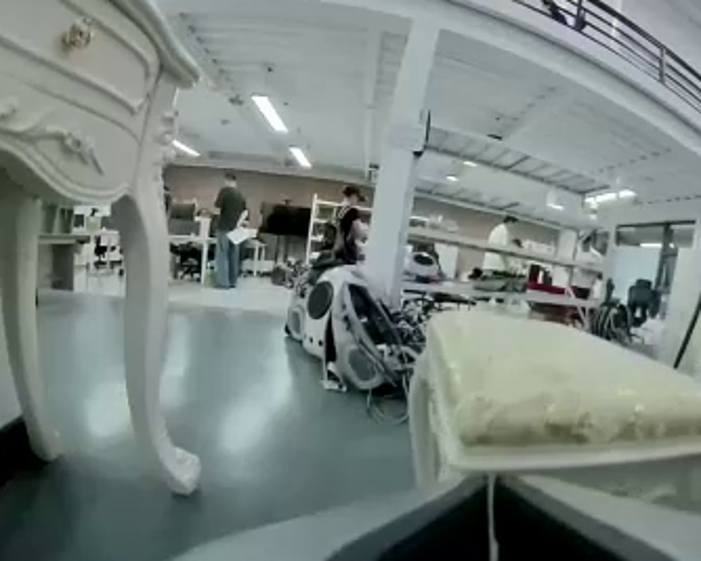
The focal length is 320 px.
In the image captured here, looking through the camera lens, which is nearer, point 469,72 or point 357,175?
point 469,72

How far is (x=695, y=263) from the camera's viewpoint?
2.736m

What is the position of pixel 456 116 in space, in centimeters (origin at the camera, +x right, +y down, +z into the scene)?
(114.3, -203.2, 356.1)

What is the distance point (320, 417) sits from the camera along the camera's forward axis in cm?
95.4

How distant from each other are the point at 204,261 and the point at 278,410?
4.467 meters

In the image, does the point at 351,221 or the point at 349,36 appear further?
the point at 351,221

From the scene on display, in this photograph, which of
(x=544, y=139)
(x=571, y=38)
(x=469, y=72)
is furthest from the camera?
(x=544, y=139)

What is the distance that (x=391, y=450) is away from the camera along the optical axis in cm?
77.6

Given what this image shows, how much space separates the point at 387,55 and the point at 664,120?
9.146ft

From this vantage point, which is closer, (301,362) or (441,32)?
(301,362)

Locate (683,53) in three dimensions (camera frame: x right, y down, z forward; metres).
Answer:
(3.288, -2.823, 1.877)

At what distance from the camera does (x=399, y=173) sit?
2182 mm

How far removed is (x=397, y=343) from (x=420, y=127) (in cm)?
166.8

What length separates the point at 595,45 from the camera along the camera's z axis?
1.852 meters

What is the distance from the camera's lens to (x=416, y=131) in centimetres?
215.2

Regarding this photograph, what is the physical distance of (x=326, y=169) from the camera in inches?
221.47

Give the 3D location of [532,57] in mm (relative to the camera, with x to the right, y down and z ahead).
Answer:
(1257, -1855, 2013)

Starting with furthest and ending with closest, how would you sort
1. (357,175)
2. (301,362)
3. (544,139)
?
1. (357,175)
2. (544,139)
3. (301,362)

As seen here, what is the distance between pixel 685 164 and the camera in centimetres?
230.8

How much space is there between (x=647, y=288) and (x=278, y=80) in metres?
5.792

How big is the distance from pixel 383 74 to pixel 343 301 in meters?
2.976

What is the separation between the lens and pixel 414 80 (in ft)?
6.935

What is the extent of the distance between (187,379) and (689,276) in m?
5.564
